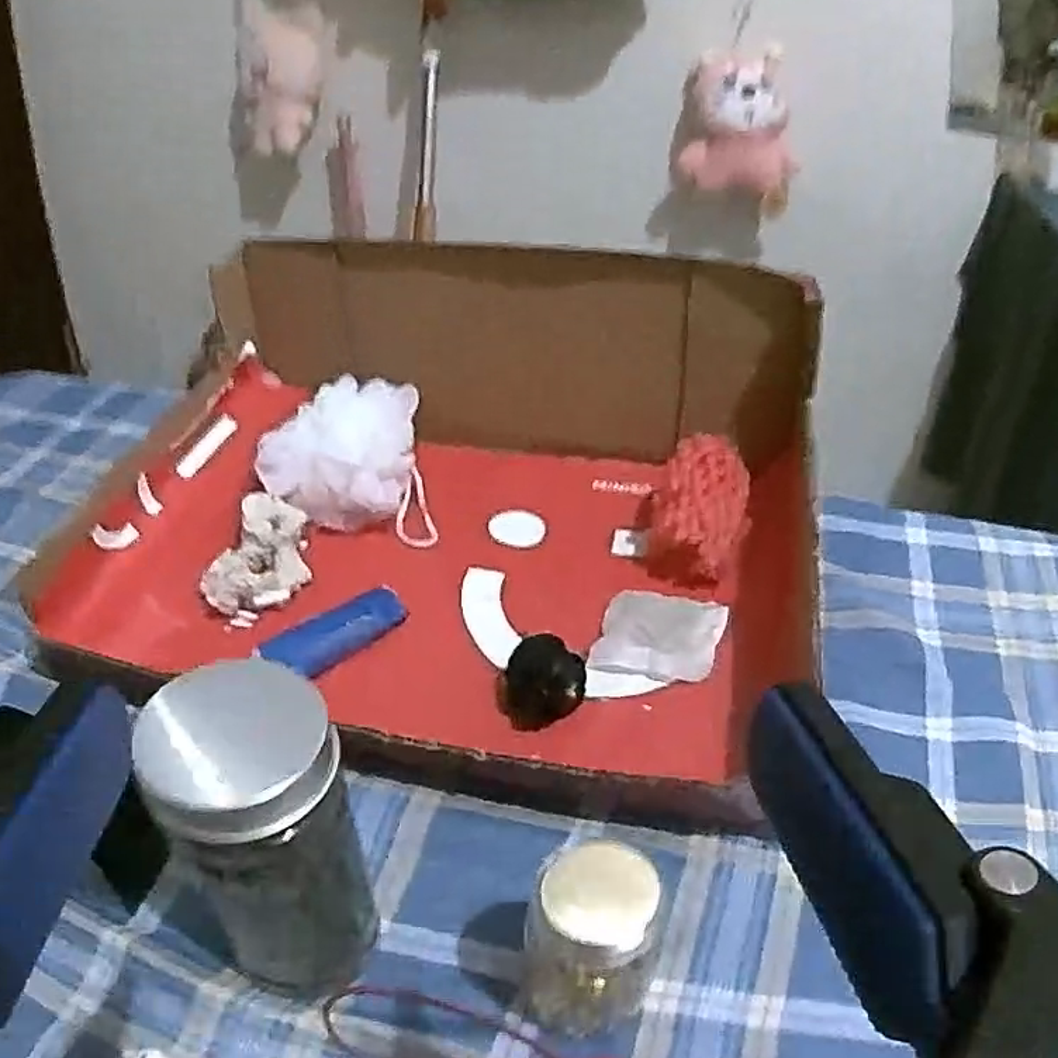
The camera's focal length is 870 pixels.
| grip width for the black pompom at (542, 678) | 37 mm |
